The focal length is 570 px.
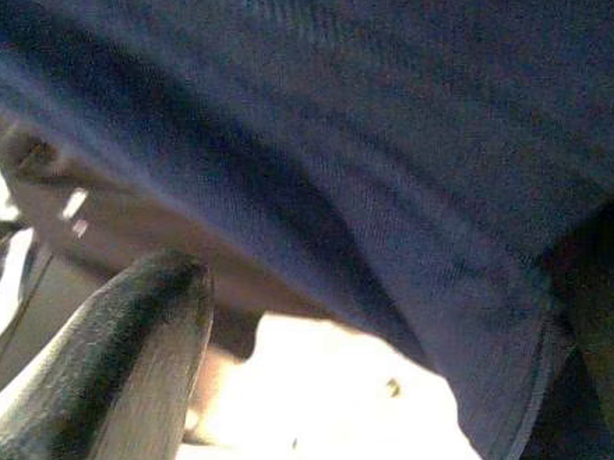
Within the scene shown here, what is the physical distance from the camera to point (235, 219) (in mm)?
96

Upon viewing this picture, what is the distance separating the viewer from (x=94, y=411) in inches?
2.43

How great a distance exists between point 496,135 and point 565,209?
1.7 cm

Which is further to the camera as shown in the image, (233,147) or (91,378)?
(233,147)

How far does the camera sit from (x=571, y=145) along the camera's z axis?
0.07 meters

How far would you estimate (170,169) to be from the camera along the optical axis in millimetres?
92

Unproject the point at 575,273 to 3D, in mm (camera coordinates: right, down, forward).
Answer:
(44, 7, 89)

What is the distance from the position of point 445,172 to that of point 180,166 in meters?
0.04

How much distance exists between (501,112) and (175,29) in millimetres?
44

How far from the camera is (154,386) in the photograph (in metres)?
0.07

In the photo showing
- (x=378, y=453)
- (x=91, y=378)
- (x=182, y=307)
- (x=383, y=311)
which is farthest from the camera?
(x=378, y=453)

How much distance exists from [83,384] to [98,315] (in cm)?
1.3

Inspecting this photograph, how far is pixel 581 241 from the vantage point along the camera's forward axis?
8.7cm

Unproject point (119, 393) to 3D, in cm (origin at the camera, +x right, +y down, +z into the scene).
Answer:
(-2.1, 1.9, 6.5)

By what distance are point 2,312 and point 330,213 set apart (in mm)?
1125

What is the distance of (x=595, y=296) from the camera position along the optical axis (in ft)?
0.27

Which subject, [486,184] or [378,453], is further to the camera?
[378,453]

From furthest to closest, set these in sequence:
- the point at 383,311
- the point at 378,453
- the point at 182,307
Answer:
1. the point at 378,453
2. the point at 383,311
3. the point at 182,307

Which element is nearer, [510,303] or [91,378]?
[91,378]

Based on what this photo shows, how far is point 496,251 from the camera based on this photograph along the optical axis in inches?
3.48

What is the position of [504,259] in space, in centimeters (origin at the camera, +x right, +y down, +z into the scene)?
(3.2, 0.5, 8.9)

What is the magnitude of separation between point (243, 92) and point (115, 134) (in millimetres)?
22

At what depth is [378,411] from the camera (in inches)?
37.82
